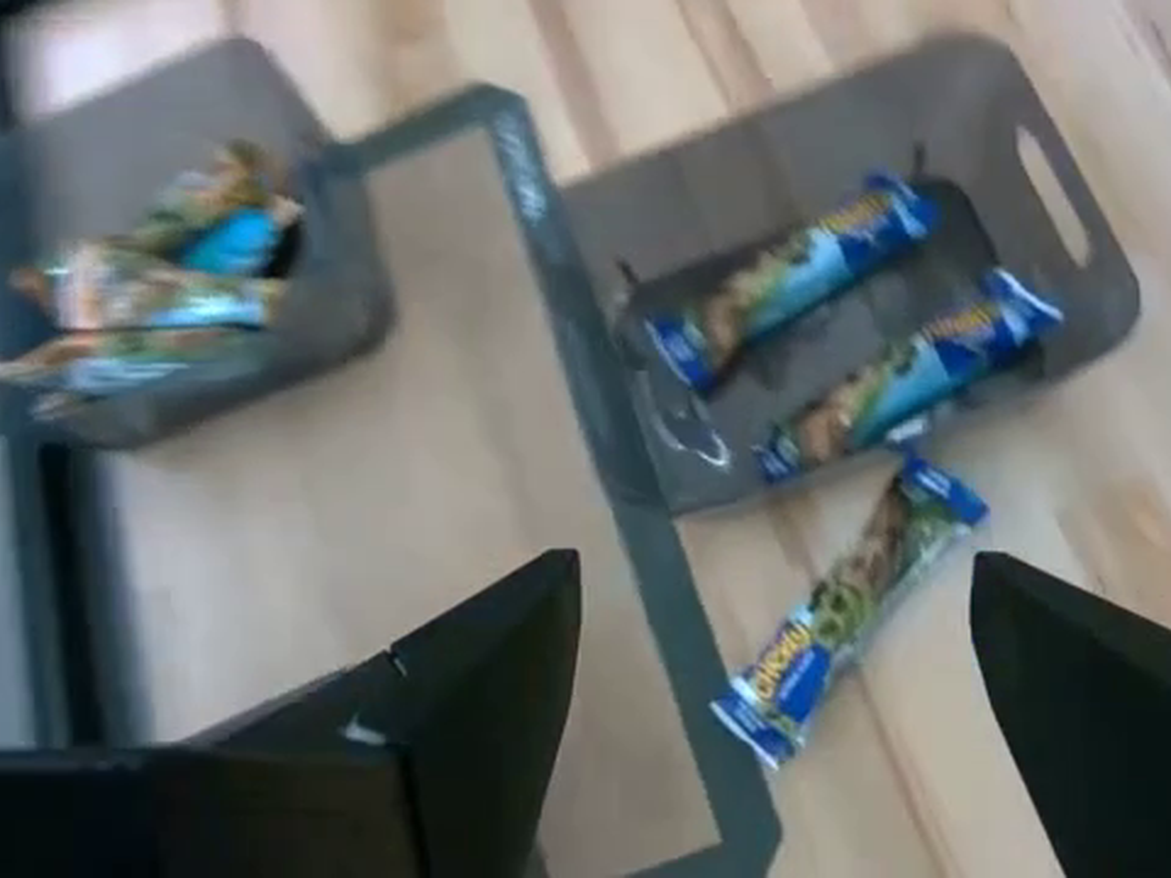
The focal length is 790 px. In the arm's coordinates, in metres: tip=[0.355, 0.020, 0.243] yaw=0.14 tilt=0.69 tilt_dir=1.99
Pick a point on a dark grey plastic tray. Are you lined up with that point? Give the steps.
Dark grey plastic tray: at (689, 208)
Where the gripper would land if lowered straight down: (856, 662)
Offset right in the image ~ -0.062 m
Offset up in the image ~ 0.198 m
Image right, in the arm's axes = (cos(yaw), sin(yaw)) = (cos(0.14), sin(0.14)) = (0.990, 0.140)
Image up, in the arm's axes = (-sin(yaw), cos(yaw)) = (-0.140, 0.990)
Move = offset right * image right + offset up * image up = -0.062 * (0.990, 0.140) + 0.198 * (-0.140, 0.990) = (-0.089, 0.187) m
Goal = tip + move = (0.355, 0.020) + (-0.089, 0.187) = (0.266, 0.207) m
Length of the move = sqrt((-0.089)**2 + 0.187**2) = 0.207 m
Lined up (within 0.02 m)? 0.207 >= 0.02, so no
